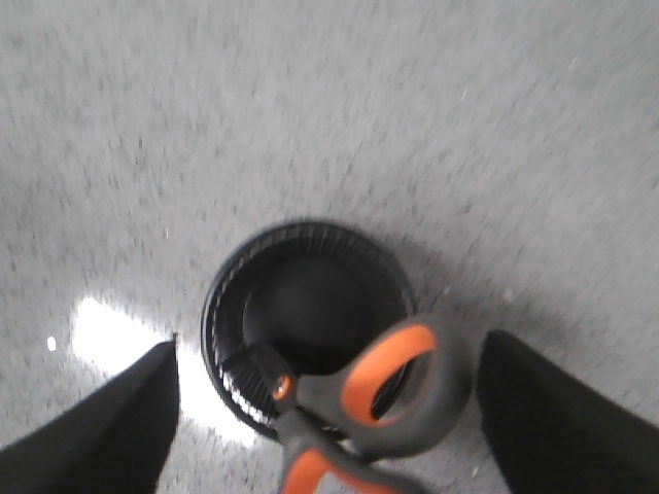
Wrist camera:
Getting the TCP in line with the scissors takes zero centimetres right and two centimetres down.
